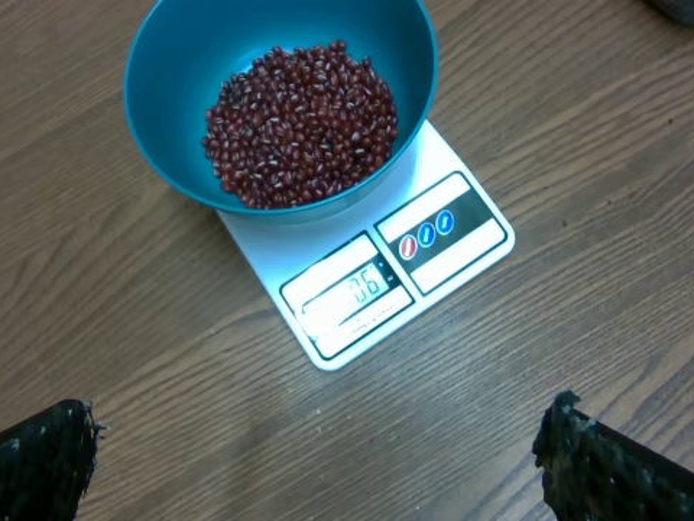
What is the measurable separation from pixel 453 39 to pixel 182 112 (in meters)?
0.213

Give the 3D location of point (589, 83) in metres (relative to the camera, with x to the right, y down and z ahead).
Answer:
(0.175, -0.128, 0.347)

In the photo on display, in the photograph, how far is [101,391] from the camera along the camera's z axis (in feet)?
1.005

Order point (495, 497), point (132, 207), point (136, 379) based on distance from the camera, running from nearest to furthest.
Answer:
point (495, 497)
point (136, 379)
point (132, 207)

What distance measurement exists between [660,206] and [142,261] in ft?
1.168

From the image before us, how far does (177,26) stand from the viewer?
27.3 centimetres

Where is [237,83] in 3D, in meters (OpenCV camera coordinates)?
(-0.073, -0.117, 0.308)

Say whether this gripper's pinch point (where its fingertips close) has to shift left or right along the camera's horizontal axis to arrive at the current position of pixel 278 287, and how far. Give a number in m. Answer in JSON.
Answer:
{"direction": "left", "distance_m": 0.038}

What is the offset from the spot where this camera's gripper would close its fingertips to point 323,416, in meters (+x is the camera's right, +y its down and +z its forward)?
(-0.009, 0.064, 0.200)

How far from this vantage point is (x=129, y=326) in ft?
1.041

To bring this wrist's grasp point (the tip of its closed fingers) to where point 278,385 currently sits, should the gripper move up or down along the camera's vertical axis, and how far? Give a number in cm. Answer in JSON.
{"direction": "down", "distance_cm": 4.7}

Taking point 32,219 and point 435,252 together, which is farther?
point 32,219

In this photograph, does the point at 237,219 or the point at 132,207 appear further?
the point at 132,207

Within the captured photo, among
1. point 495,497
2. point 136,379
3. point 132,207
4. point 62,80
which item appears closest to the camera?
point 495,497

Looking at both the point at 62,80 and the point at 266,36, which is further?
the point at 62,80

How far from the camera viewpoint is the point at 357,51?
311mm

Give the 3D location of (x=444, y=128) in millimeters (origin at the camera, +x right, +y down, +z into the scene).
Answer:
(70, -96, 344)

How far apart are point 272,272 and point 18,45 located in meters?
0.320

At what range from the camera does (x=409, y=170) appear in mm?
312

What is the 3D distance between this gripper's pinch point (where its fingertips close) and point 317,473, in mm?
215

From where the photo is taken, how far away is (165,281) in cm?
32.5

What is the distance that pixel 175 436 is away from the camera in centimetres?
29.6

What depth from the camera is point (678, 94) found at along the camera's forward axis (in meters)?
0.340

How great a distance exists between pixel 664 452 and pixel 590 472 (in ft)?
0.838

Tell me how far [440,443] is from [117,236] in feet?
0.865

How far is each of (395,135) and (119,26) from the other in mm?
276

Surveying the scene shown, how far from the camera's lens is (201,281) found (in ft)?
1.060
